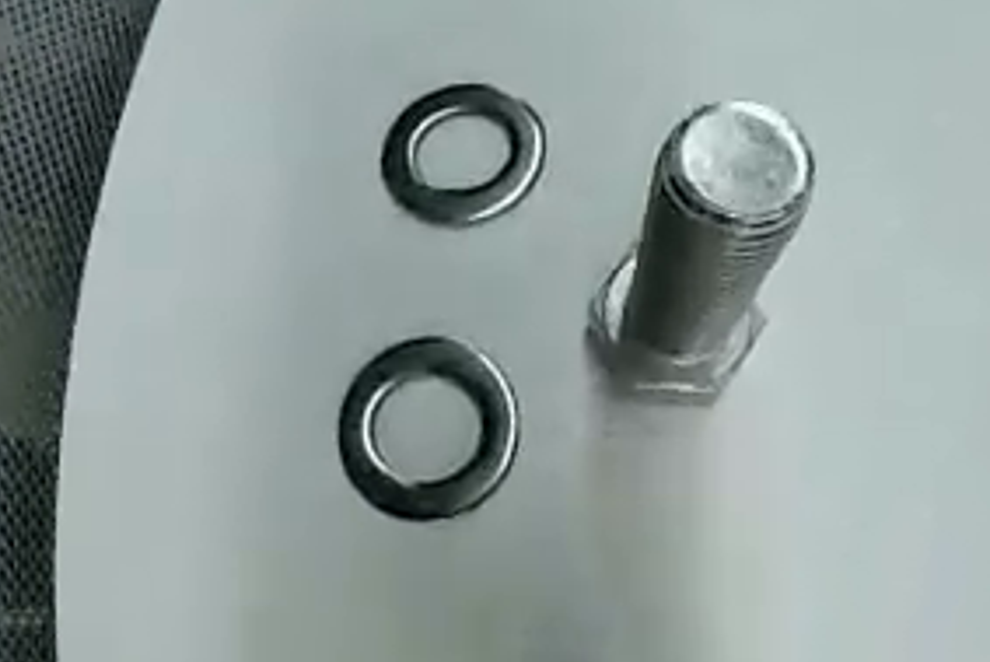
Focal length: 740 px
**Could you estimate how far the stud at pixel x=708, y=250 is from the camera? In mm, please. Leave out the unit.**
88

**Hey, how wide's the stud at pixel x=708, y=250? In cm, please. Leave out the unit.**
1.8

